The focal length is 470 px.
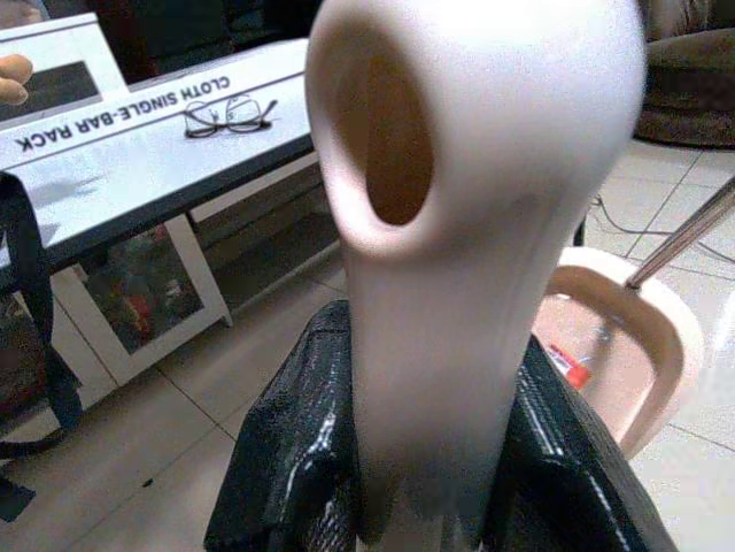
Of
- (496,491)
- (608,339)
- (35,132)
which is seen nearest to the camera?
(496,491)

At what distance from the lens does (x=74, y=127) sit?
0.73 m

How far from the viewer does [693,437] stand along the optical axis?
0.84 metres

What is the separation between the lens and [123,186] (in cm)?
49.2

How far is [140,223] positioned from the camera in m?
0.43

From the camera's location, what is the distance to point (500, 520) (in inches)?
2.41

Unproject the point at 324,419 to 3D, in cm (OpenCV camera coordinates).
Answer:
(-0.6, 1.8, 5.9)

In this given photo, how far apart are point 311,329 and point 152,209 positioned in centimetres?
41.0

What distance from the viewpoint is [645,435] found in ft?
1.56

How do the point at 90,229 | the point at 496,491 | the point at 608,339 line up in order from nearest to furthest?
the point at 496,491 → the point at 90,229 → the point at 608,339

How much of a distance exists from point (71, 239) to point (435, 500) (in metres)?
0.43

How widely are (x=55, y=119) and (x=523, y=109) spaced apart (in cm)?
85.8

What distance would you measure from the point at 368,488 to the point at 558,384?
30 mm

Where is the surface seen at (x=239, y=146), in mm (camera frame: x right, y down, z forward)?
(-150, -147, 537)

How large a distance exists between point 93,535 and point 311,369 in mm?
1108

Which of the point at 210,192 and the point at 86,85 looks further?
the point at 86,85

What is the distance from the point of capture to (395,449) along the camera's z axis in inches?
2.34

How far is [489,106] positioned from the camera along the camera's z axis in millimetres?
52

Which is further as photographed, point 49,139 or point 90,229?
point 49,139

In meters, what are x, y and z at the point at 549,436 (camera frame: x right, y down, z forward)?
(0.021, 0.019, 0.056)

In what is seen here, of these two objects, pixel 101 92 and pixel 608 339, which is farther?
pixel 101 92

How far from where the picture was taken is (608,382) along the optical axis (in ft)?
1.71
